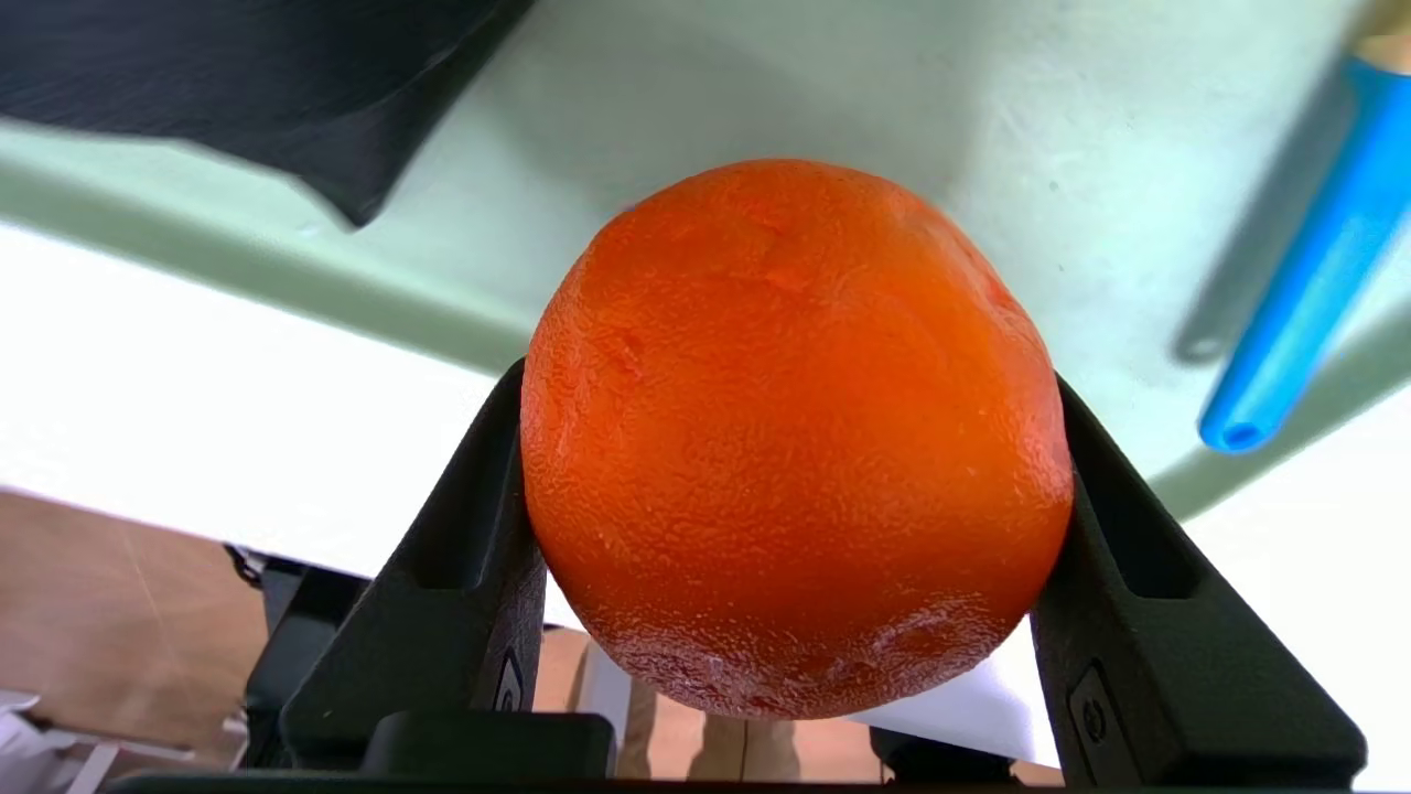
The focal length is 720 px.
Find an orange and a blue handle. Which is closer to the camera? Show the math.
Orange: pixel (800, 470), depth ~ 7.3 cm
Blue handle: pixel (1359, 205), depth ~ 11.7 cm
Compare the depths: 7.3 < 11.7
Closer: orange
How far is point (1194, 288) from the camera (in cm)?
14.7
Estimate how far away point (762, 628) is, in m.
0.075
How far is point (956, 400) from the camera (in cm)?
7.5
